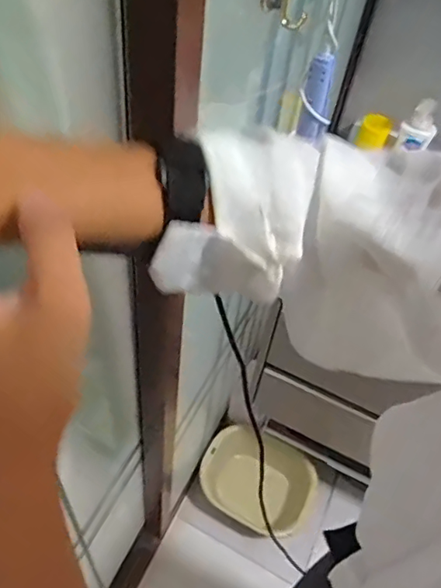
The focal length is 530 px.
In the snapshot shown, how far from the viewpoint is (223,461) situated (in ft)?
4.599

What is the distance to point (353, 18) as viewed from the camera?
2.807 ft

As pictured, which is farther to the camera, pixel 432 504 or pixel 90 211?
pixel 432 504

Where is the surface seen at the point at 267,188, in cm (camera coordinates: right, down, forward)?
(2.4, -5.4, 27.1)

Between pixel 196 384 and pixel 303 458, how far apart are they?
0.332 metres

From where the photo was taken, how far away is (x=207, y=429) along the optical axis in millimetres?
1443

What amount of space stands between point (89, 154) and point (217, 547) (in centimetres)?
131.5

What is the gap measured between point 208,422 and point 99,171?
125.5 centimetres

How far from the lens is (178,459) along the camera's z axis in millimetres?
1409

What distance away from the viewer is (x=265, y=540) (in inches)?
54.19

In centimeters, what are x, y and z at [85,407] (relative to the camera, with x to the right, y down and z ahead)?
(-34.3, 28.8, 135.7)

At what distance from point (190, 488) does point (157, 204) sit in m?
1.303

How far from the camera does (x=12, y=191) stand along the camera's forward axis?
0.215 metres

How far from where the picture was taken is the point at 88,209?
264 millimetres

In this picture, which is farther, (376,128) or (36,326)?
(376,128)

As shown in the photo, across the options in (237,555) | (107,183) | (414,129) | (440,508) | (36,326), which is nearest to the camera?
(36,326)

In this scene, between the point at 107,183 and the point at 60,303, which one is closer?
the point at 60,303

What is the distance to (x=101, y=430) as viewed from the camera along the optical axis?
4.483 feet

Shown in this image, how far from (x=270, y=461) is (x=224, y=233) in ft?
4.261

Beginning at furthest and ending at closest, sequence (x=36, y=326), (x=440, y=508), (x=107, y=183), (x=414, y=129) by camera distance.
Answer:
(x=414, y=129) > (x=440, y=508) > (x=107, y=183) > (x=36, y=326)

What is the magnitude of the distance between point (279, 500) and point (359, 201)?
52.81 inches

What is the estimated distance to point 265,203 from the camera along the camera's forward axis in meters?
0.271

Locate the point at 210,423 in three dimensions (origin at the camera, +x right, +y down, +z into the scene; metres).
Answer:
(-0.029, 0.344, 1.448)
